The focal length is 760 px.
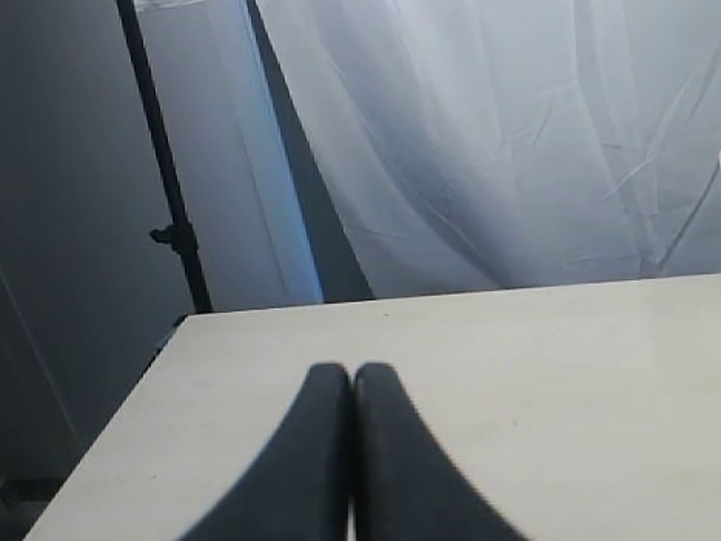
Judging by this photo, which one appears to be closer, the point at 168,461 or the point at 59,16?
the point at 168,461

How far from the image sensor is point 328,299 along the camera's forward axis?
1211 millimetres

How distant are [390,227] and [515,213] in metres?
0.204

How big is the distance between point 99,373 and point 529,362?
3.488 feet

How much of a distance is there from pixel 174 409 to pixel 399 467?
67.1 cm

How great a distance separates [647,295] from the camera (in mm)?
741

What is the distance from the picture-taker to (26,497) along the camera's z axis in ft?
5.772

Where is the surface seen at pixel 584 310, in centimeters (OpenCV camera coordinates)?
(21.5, 3.8, 73.9)

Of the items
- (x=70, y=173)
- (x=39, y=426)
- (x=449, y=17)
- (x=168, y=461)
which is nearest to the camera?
(x=168, y=461)

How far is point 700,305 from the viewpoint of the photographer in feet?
2.329

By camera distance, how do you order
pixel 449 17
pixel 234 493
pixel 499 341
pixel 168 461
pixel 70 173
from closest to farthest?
pixel 234 493, pixel 168 461, pixel 499 341, pixel 449 17, pixel 70 173

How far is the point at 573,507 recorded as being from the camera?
1.752 feet

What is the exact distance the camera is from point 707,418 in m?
0.584

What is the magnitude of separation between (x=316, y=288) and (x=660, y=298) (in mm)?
590

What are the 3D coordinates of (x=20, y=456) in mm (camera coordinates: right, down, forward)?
(-758, 413, 1731)

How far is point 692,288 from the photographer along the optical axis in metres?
0.737

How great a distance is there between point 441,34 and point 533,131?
0.513ft

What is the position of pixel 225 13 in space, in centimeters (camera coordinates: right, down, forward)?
(-18.0, -34.3, 98.8)

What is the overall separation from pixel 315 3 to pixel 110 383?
36.91 inches

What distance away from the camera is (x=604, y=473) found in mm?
555

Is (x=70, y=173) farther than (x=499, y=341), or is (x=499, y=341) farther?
(x=70, y=173)

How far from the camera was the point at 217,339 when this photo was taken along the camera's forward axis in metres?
0.827

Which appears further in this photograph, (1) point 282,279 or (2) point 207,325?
(1) point 282,279
